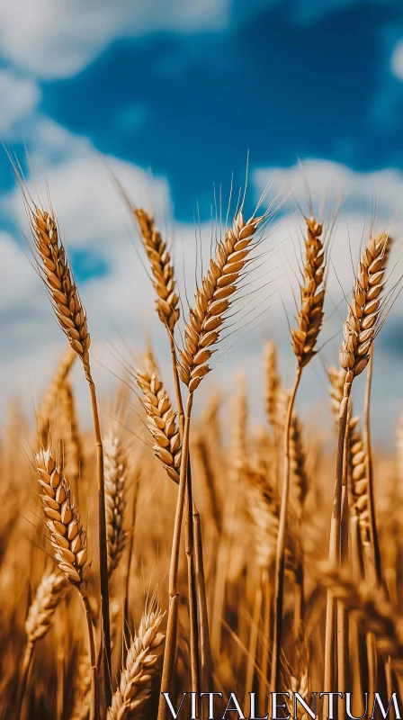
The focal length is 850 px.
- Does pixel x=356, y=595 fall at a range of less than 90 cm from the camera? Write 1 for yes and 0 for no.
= 1
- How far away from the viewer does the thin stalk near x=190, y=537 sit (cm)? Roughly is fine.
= 49
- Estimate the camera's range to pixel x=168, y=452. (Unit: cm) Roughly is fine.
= 51
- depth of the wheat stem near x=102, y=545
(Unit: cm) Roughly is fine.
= 50
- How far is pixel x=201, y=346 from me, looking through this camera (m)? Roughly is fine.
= 0.51
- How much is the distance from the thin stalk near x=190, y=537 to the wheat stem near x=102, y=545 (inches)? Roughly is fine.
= 2
